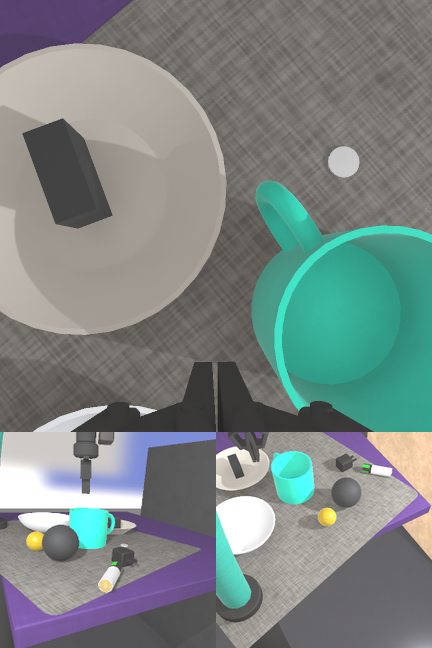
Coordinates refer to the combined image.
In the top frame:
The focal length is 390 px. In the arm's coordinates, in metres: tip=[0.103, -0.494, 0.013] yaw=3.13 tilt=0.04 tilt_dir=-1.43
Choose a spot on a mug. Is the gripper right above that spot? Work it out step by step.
Mug: pixel (376, 324)
Where the gripper would land: (211, 327)
Gap right in the image ≈ 0.096 m
Gap up in the image ≈ 0.001 m
Image right, in the arm's axes = (cos(yaw), sin(yaw)) = (cos(3.13), sin(3.13)) = (-1.000, 0.012)
Image up, in the arm's axes = (-sin(yaw), cos(yaw)) = (-0.012, -1.000)
Move = gap right × image right + gap up × image up = 0.096 × (-1.000, 0.012) + 0.001 × (-0.012, -1.000) = (-0.096, 0.000) m
Goal = tip + move = (0.103, -0.494) + (-0.096, 0.000) = (0.007, -0.494) m
Length of the move = √((-0.096)² + 0.000²) = 0.096 m
Lined up (within 0.02 m)? 0.096 ≥ 0.02, so no
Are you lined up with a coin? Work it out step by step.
Coin: pixel (343, 162)
Where the gripper would land: (211, 327)
Gap right in the image ≈ 0.079 m
Gap up in the image ≈ 0.097 m
Image right, in the arm's axes = (cos(yaw), sin(yaw)) = (cos(3.13), sin(3.13)) = (-1.000, 0.012)
Image up, in the arm's axes = (-sin(yaw), cos(yaw)) = (-0.012, -1.000)
Move = gap right × image right + gap up × image up = 0.079 × (-1.000, 0.012) + 0.097 × (-0.012, -1.000) = (-0.080, -0.096) m
Goal = tip + move = (0.103, -0.494) + (-0.080, -0.096) = (0.023, -0.590) m
Length of the move = √((-0.080)² + (-0.096)²) = 0.125 m
Lined up (within 0.02 m)? 0.125 ≥ 0.02, so no
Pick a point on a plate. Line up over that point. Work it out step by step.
Plate: pixel (135, 170)
Where the gripper would land: (211, 327)
Gap right in the image ≈ -0.044 m
Gap up in the image ≈ 0.092 m
Image right, in the arm's axes = (cos(yaw), sin(yaw)) = (cos(3.13), sin(3.13)) = (-1.000, 0.012)
Image up, in the arm's axes = (-sin(yaw), cos(yaw)) = (-0.012, -1.000)
Move = gap right × image right + gap up × image up = -0.044 × (-1.000, 0.012) + 0.092 × (-0.012, -1.000) = (0.043, -0.093) m
Goal = tip + move = (0.103, -0.494) + (0.043, -0.093) = (0.146, -0.587) m
Length of the move = √(0.043² + (-0.093)²) = 0.102 m
Lined up already (within 0.02 m)? 0.102 ≥ 0.02, so no
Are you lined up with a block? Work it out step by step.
Block: pixel (67, 174)
Where the gripper would land: (211, 327)
Gap right in the image ≈ -0.072 m
Gap up in the image ≈ 0.083 m
Image right, in the arm's axes = (cos(yaw), sin(yaw)) = (cos(3.13), sin(3.13)) = (-1.000, 0.012)
Image up, in the arm's axes = (-sin(yaw), cos(yaw)) = (-0.012, -1.000)
Move = gap right × image right + gap up × image up = -0.072 × (-1.000, 0.012) + 0.083 × (-0.012, -1.000) = (0.071, -0.084) m
Goal = tip + move = (0.103, -0.494) + (0.071, -0.084) = (0.174, -0.578) m
Length of the move = √(0.071² + (-0.084)²) = 0.110 m
Lined up (within 0.02 m)? 0.110 ≥ 0.02, so no
